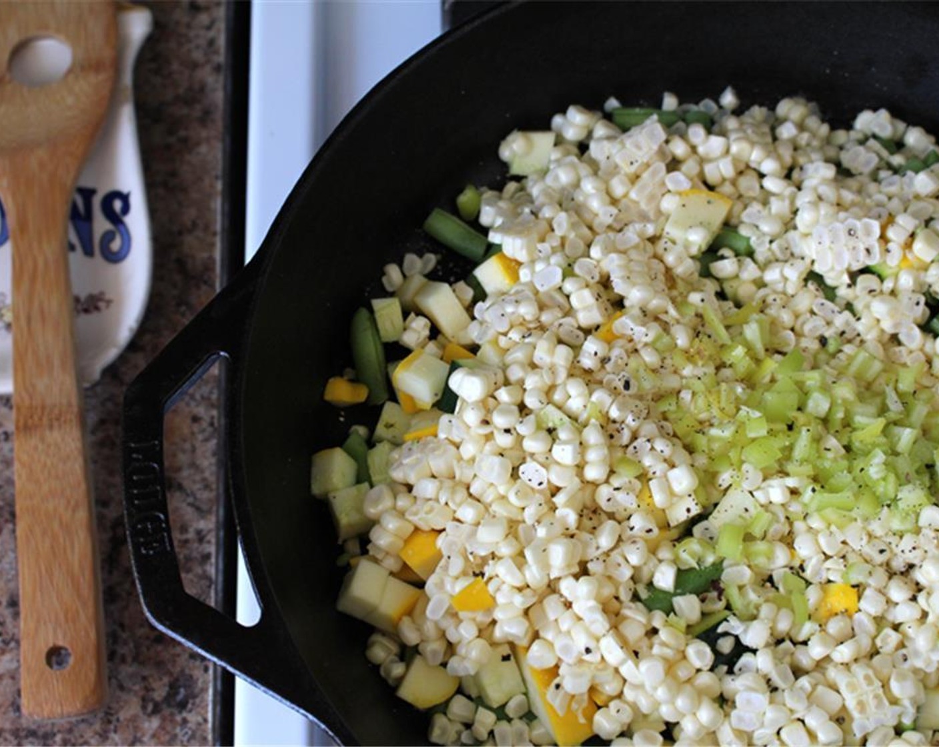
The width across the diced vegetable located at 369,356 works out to 0.011m.
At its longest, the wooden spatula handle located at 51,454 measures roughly 0.193m.
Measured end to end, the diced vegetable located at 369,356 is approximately 0.034m.
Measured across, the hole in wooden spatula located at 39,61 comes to 0.024m.
